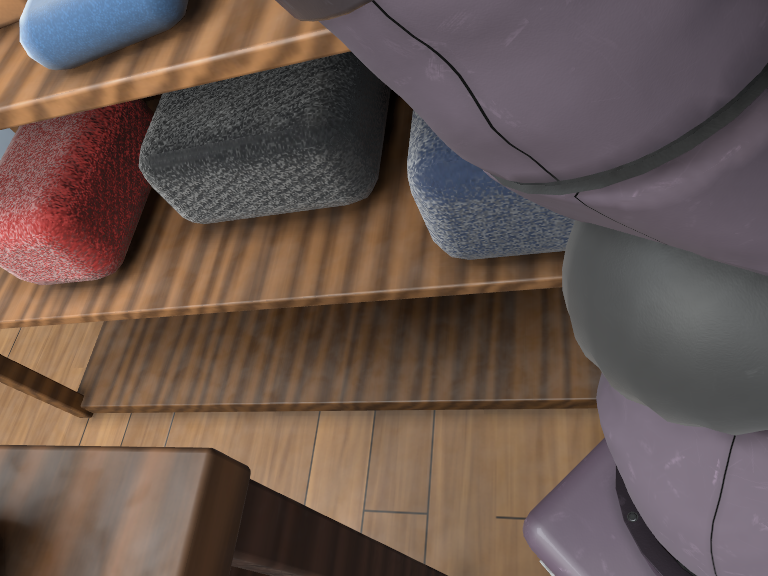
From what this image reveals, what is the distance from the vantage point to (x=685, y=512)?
0.870 ft

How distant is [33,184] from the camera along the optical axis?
93.7 centimetres

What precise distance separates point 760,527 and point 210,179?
80.0 cm

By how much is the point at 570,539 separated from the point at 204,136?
721mm

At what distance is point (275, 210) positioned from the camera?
3.065 feet

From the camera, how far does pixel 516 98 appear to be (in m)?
0.13

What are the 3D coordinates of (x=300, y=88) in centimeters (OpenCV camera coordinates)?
(-11.6, -27.8, 83.5)

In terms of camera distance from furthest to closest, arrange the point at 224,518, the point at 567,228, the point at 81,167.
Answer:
1. the point at 81,167
2. the point at 567,228
3. the point at 224,518

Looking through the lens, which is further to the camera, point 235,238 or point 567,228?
point 235,238

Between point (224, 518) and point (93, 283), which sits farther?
point (93, 283)

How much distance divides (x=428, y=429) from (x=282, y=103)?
2.321 ft

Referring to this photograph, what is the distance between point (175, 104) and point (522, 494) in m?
0.89

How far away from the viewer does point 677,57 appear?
0.12 metres

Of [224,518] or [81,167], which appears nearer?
[224,518]

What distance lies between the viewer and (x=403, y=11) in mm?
112

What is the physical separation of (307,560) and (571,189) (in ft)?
1.34

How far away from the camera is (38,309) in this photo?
106.9 centimetres

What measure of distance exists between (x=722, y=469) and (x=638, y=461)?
0.04 meters

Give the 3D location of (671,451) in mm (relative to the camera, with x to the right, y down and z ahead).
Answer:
(127, 72, 266)

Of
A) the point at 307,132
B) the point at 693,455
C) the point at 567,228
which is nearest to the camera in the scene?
the point at 693,455

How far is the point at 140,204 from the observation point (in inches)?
41.88

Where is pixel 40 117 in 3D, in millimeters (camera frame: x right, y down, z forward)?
(-346, -172, 605)

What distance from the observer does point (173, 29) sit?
566mm
